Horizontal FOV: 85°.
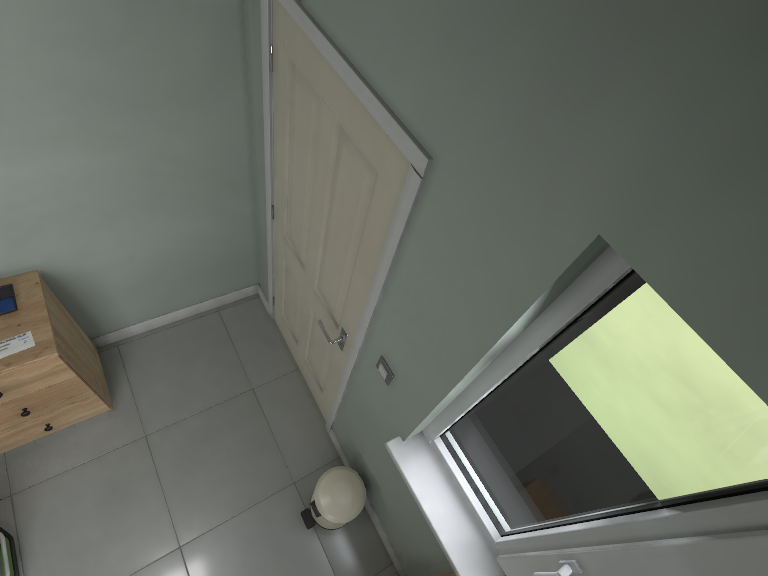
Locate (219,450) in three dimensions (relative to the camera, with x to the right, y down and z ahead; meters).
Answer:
(-0.916, 0.905, 2.352)

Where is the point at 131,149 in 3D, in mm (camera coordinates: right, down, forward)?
(-1008, -553, 1686)

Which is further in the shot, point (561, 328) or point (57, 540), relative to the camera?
point (57, 540)

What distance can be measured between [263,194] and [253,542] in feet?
5.758

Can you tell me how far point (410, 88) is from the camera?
86.3 centimetres

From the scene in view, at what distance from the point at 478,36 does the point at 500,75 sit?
7.6cm

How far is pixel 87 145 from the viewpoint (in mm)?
1586

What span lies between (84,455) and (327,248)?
1808mm

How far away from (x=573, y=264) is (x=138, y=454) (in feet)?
8.019

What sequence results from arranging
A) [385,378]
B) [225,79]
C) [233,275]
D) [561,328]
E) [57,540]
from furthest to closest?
[233,275] > [57,540] > [225,79] > [385,378] > [561,328]

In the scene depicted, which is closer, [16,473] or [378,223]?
[378,223]

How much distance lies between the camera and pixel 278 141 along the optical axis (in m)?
1.638

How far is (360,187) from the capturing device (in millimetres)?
1200

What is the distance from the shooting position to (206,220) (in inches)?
86.23

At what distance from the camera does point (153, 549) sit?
2051 millimetres

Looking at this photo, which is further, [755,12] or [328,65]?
[328,65]

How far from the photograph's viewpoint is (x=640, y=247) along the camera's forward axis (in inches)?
22.34

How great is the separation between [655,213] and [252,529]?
2.354 meters

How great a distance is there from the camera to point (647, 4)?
470mm

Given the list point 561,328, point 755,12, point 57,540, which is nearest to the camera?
point 755,12

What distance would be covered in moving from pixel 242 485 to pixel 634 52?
2470 millimetres

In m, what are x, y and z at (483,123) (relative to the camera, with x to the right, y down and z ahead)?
(0.172, -0.284, 0.729)

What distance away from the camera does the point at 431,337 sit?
1.126 meters
